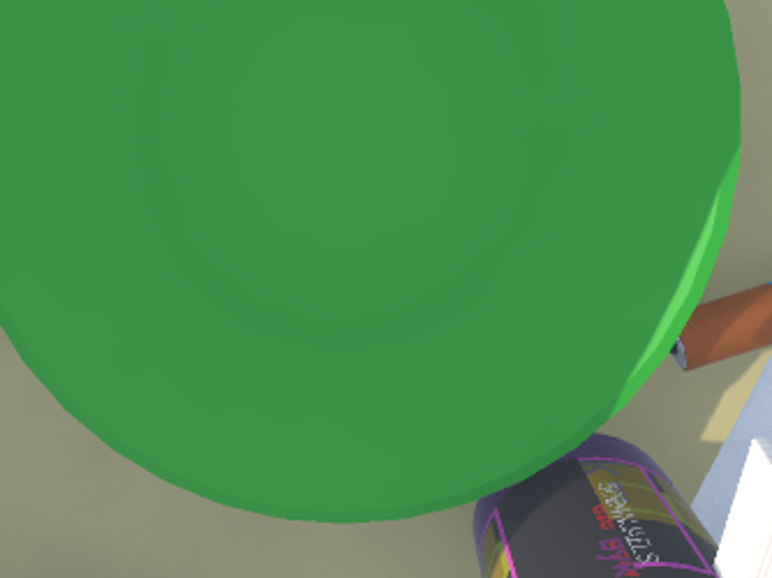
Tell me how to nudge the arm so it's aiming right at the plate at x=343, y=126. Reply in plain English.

Just 0.008 m to the right and 0.002 m up.

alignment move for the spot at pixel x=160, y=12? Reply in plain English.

Adjust 0.034 m to the left and 0.026 m up.

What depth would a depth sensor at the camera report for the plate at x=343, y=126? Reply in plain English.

Roughly 0.199 m from the viewpoint.

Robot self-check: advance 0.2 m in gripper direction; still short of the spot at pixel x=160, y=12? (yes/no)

no

